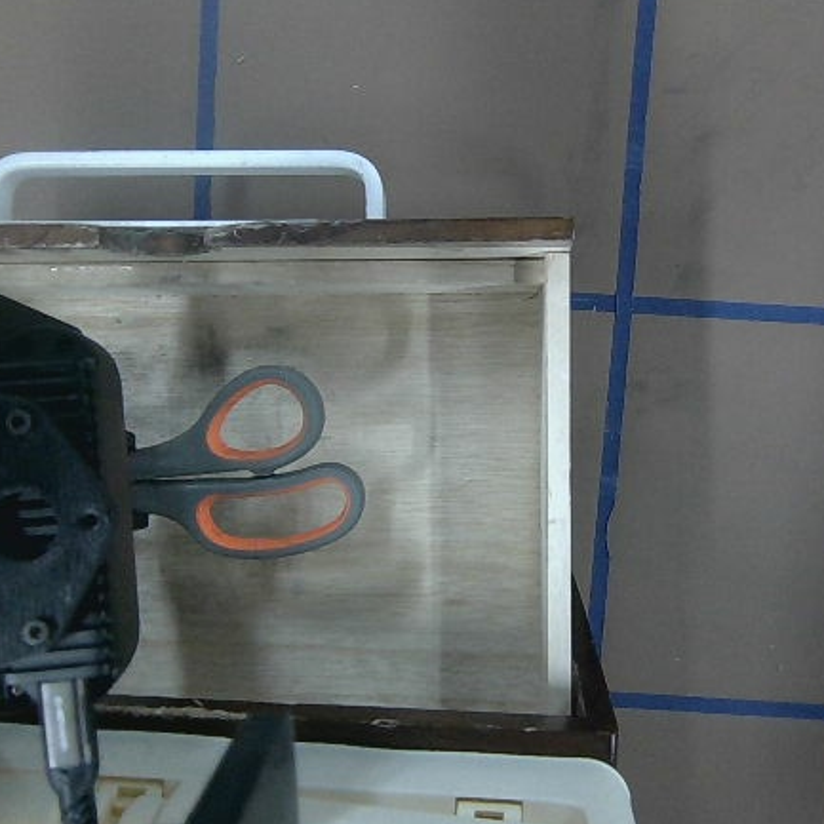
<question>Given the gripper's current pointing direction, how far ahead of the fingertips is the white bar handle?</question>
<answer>22.3 cm</answer>
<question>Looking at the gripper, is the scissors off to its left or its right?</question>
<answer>left</answer>
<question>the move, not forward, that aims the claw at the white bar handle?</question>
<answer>left 21.2 cm / up 12.9 cm</answer>
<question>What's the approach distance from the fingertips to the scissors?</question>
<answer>18.9 cm</answer>
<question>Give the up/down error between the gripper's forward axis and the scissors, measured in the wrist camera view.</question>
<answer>up 0.4 cm</answer>
